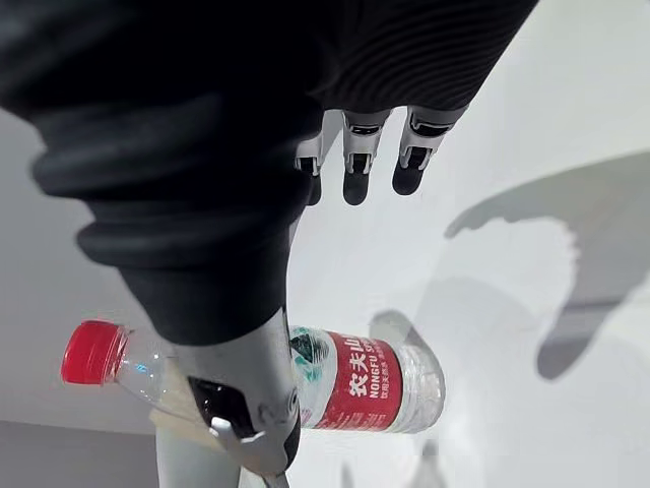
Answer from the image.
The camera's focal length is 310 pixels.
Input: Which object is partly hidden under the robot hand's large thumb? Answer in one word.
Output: Bottle
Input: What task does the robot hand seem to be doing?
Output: The robot hand seems to be reaching to grasp a plastic water bottle.
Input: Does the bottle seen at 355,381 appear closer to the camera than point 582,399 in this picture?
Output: no
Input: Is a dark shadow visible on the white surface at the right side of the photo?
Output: Yes, a dark shadow falls on the white surface at the right.
